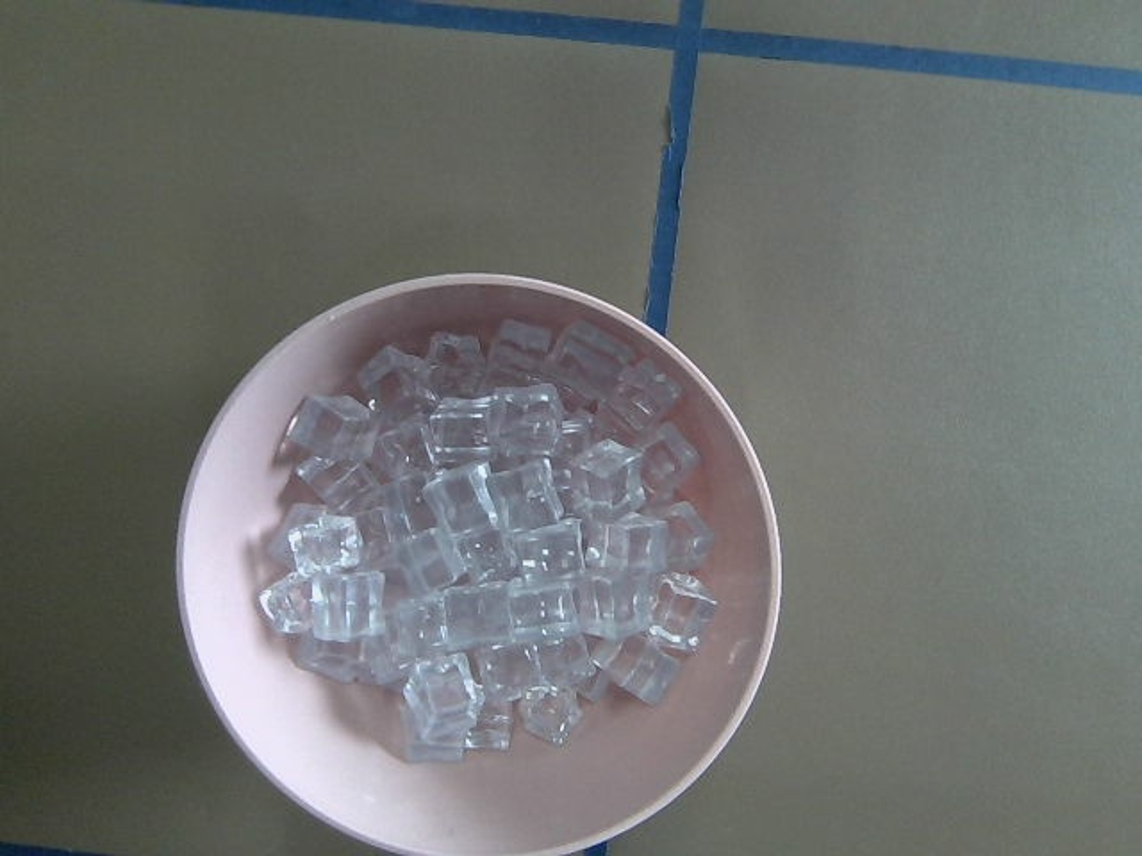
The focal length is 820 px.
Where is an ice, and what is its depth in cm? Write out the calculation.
Position in the image: (684, 601)
Edges: (673, 648), (693, 576)
Size in pixels = sqrt((693 - 673)^2 + (648 - 576)^2) = 75 px
Actual size: about 2.9 cm
Distance from the camera = focal length * actual size / size in pixels = 820 * 2.9 / 75 = 31.7 cm
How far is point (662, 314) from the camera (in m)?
0.361
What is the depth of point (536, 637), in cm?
31.8
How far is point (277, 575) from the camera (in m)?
0.322
